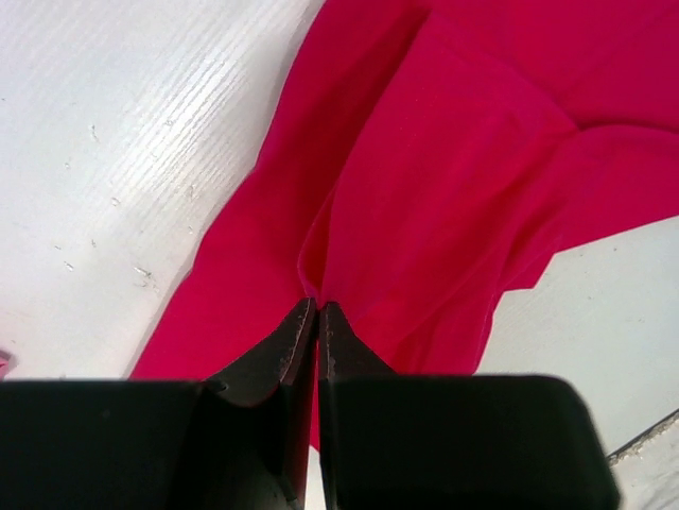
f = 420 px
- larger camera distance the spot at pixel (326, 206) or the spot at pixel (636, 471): the spot at pixel (636, 471)
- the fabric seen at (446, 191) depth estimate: 24 centimetres
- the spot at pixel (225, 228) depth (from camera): 24 centimetres
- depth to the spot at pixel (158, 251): 25 centimetres
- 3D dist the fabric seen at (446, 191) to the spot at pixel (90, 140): 20 centimetres
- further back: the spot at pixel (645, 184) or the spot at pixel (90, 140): the spot at pixel (645, 184)
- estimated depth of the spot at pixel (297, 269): 25 centimetres
